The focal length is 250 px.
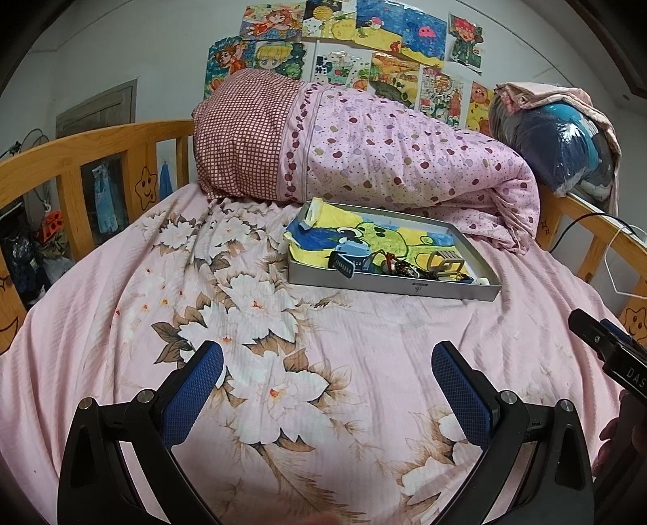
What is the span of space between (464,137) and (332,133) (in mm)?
328

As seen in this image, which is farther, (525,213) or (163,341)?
(525,213)

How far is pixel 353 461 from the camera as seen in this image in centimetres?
14.6

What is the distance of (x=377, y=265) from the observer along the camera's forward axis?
0.39m

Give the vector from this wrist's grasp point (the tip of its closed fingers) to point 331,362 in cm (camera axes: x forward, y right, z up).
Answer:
(9.9, 0.6, -5.2)

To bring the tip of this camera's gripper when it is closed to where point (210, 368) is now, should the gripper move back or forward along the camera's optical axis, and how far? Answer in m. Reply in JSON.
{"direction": "back", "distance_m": 0.037}

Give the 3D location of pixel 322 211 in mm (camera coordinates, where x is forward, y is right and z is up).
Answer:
(507, -4, 127)

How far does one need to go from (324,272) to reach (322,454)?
22.0cm

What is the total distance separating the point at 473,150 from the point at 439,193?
0.14 meters

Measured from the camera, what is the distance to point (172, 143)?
1001 mm

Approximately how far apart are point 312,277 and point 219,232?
0.22 metres

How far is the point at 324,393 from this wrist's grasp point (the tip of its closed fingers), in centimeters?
9.8

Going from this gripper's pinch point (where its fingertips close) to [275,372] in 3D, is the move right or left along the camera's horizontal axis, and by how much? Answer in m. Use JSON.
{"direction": "left", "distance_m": 0.045}

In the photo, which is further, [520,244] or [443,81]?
[443,81]

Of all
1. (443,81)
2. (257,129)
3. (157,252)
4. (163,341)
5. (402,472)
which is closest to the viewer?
(402,472)

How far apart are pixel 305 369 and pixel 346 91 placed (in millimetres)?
683

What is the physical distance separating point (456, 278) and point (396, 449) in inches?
11.98

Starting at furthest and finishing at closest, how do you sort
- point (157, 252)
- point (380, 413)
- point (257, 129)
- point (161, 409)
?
point (257, 129) → point (157, 252) → point (380, 413) → point (161, 409)

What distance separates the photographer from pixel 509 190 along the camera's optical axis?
0.47 metres

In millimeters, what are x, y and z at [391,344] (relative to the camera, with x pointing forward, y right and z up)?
(258, 72, -79)

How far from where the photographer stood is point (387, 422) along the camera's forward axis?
178 mm

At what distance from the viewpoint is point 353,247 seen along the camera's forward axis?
1.168 ft

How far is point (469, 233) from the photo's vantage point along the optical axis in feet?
1.85

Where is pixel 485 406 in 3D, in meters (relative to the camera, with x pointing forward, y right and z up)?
(0.055, 0.049, -0.041)

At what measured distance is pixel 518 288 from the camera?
1.210 ft

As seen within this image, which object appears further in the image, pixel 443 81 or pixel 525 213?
pixel 443 81

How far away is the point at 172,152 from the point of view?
3.357ft
